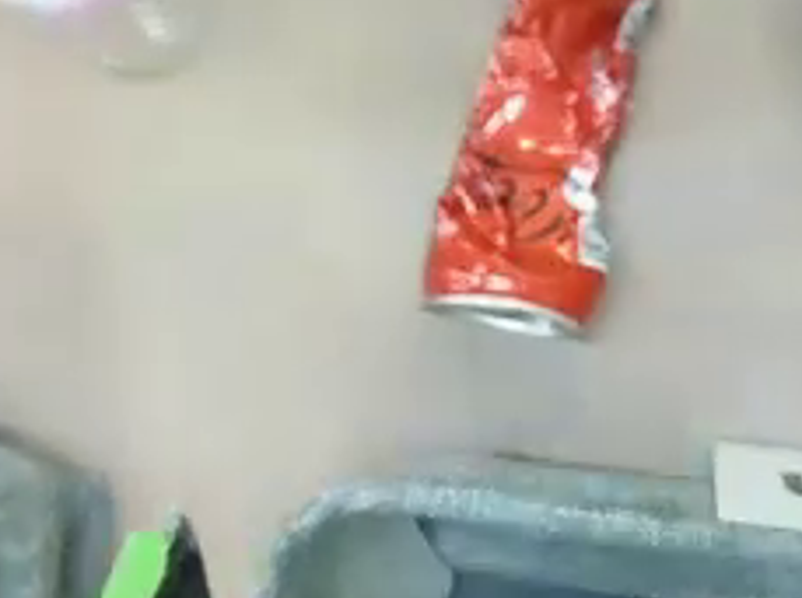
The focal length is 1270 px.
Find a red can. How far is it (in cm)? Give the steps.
Position in the image: (516, 250)
Opposite edges: (470, 115), (614, 141)
Span in the image = √((614 − 470)² + (141 − 115)²) = 146 px
Real span ≈ 4.5 cm
Depth = focal length × real span / span in the image = 1270 × 4.5 / 146 = 39.1 cm
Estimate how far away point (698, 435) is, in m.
0.397
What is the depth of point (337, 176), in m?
0.422
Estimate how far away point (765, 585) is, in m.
0.373
